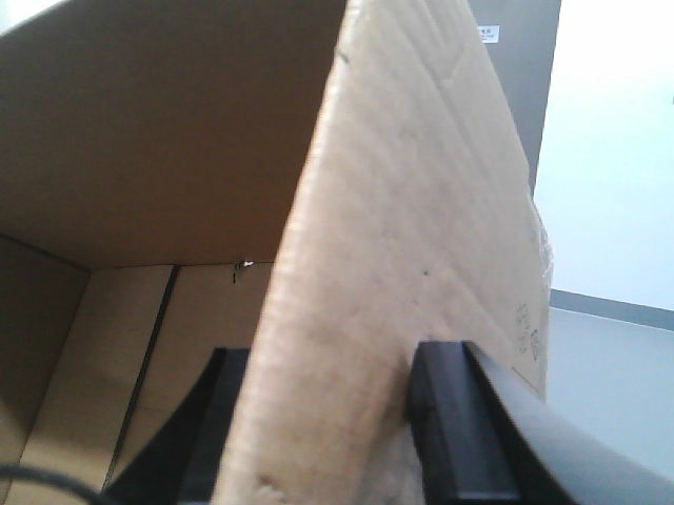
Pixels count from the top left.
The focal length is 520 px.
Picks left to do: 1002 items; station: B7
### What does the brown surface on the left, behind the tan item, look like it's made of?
Brown cardboard

### Could you figure out which of the spot at pixel 547,479 and the spot at 138,158 is farther away?
The spot at 138,158

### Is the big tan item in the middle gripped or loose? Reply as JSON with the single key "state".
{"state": "gripped"}

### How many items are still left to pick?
There are 1002 items left to pick.

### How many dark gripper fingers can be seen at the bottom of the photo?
Two fingers

